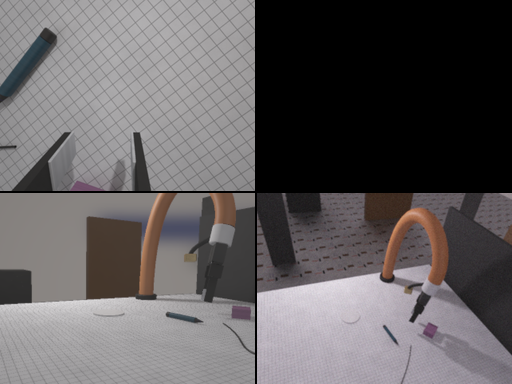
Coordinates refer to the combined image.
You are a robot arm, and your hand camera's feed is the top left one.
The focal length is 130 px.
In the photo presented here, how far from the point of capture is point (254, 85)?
0.14 meters

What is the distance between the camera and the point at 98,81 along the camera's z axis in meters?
0.16

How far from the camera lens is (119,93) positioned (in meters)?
0.16

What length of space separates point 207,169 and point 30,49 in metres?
0.24

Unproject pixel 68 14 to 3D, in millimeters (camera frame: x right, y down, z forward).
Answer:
(-71, -97, 158)

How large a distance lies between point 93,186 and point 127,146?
67 millimetres

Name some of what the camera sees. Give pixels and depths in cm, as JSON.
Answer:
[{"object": "marker", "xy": [26, 64], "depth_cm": 15.2}]

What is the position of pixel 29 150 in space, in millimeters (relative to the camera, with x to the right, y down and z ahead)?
(-127, 71, 171)

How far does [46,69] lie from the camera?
16.4 centimetres

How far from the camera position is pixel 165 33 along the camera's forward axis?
0.15m

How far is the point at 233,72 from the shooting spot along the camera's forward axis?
0.470 feet

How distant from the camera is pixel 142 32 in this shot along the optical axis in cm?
15.1

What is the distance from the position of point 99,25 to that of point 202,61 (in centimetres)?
12.4

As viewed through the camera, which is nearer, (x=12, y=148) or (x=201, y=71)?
(x=201, y=71)

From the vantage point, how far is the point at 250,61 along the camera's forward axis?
14.1 centimetres

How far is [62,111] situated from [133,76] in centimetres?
9.8
